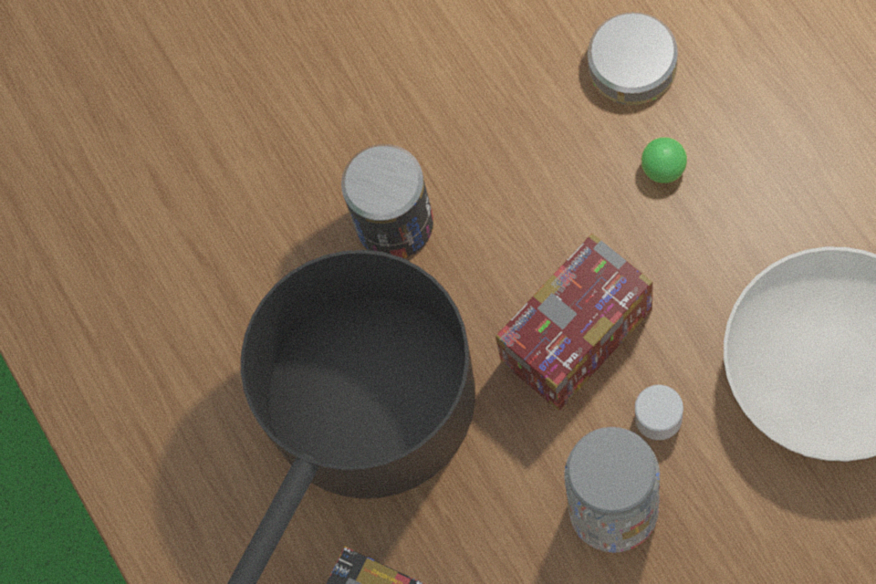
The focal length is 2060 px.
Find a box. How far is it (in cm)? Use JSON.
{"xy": [575, 321], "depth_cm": 181.8}
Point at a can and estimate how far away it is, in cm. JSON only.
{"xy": [632, 58], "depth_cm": 194.4}
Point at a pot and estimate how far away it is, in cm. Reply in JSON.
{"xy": [354, 383], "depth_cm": 189.4}
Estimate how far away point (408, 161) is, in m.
1.848
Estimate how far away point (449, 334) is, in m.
1.901
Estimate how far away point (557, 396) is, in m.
1.827
